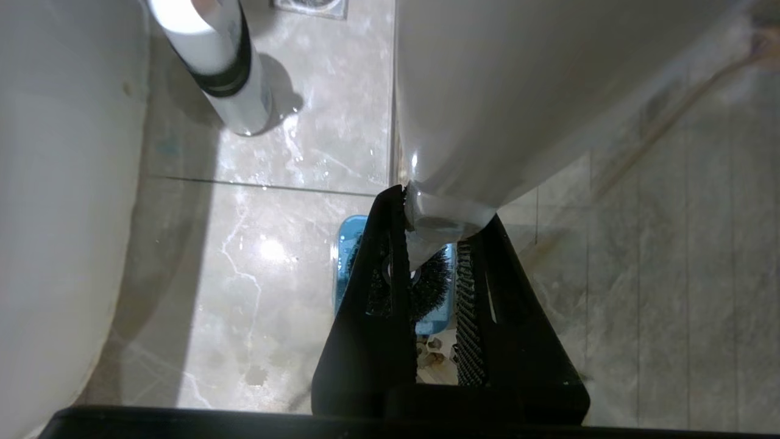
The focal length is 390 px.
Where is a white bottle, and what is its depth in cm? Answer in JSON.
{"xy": [204, 23], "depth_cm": 27.3}
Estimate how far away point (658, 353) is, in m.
0.549
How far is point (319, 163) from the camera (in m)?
0.519
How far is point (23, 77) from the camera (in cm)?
31.0
